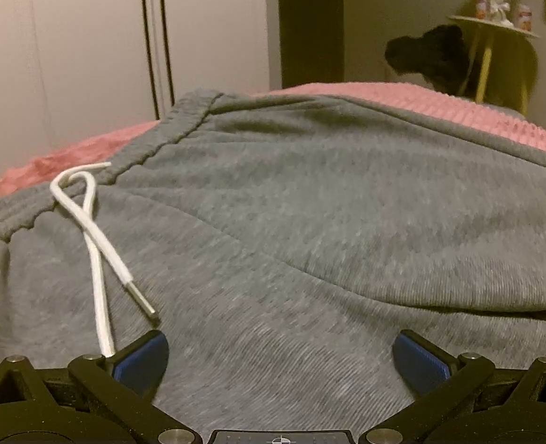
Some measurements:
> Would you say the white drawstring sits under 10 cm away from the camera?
No.
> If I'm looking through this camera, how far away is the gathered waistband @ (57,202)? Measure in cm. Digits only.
20.9
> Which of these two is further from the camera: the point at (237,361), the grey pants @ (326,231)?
grey pants @ (326,231)
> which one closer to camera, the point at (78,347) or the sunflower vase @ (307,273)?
Not in view.
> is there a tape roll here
No.
